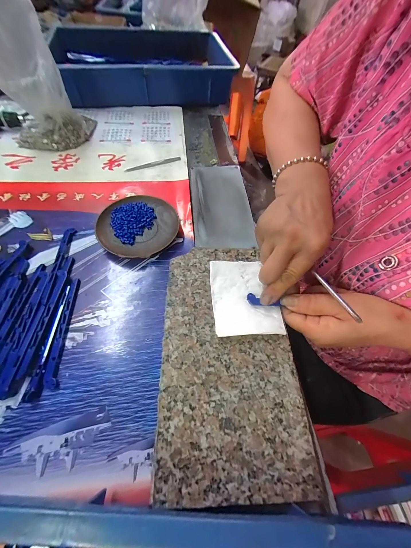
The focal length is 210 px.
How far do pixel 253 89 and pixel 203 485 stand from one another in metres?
2.056

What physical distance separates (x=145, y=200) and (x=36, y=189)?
0.605ft

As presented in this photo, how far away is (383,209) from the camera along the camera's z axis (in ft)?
0.674

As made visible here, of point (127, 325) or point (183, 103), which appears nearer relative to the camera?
point (127, 325)

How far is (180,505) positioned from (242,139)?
6.039 ft

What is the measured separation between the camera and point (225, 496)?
0.164 m

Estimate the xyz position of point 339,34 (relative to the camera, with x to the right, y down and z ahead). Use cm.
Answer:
(13.4, -23.9, 21.4)

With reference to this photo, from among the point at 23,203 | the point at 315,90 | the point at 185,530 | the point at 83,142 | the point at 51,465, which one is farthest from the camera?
the point at 83,142

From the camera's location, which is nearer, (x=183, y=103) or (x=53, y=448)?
(x=53, y=448)

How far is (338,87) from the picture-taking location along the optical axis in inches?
9.00

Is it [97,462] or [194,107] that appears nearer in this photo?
[97,462]

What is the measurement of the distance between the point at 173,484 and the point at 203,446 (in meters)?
0.032

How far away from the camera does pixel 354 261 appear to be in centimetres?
23.6

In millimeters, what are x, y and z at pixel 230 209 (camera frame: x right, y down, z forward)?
(42, -107, 355)

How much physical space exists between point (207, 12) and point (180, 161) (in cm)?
73.6

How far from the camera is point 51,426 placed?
0.649ft

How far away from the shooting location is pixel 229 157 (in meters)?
0.426

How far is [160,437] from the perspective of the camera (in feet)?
0.588

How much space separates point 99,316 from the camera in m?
0.253

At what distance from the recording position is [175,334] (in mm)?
224

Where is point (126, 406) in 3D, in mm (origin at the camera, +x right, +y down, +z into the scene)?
(-77, 129, 209)

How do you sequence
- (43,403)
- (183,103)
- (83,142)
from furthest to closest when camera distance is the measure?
(183,103) > (83,142) > (43,403)

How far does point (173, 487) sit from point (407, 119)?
1.130 feet
